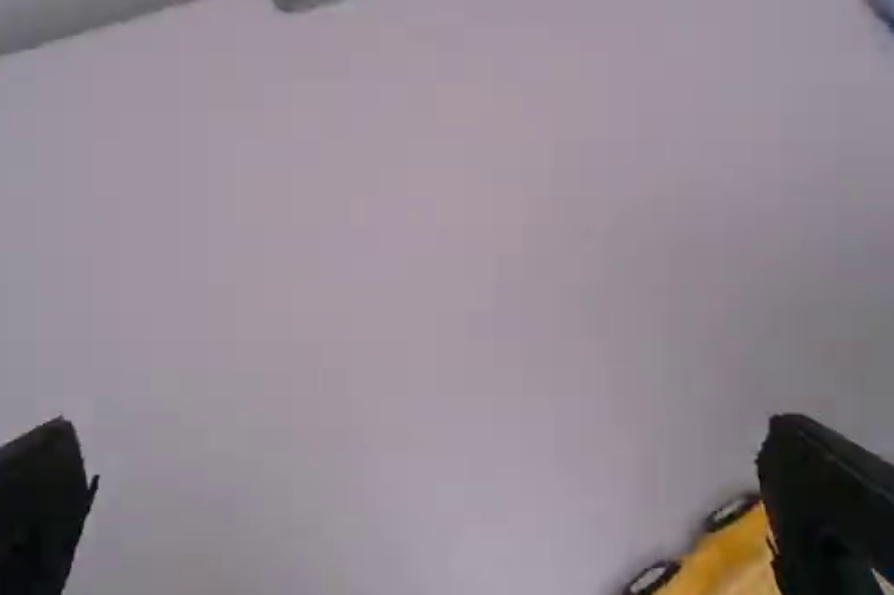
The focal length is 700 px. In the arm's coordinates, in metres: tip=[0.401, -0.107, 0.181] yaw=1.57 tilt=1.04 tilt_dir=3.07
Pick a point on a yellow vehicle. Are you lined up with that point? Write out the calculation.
Yellow vehicle: pixel (694, 588)
Spot straight below the gripper: (365, 588)
Error right in the image: about 0.123 m
Error up in the image: about -0.002 m
Image right, in the arm's axes = (cos(yaw), sin(yaw)) = (cos(1.57), sin(1.57)) = (0.001, 1.000)
Image up, in the arm's axes = (-sin(yaw), cos(yaw)) = (-1.000, 0.001)
Move = error right * image right + error up * image up = 0.123 * (0.001, 1.000) + (-0.002) * (-1.000, 0.001) = (0.002, 0.123) m
Target = tip + move = (0.401, -0.107) + (0.002, 0.123) = (0.403, 0.016) m
Distance to move = sqrt(0.002^2 + 0.123^2) = 0.123 m
Lined up (within 0.02 m)? 0.123 >= 0.02, so no
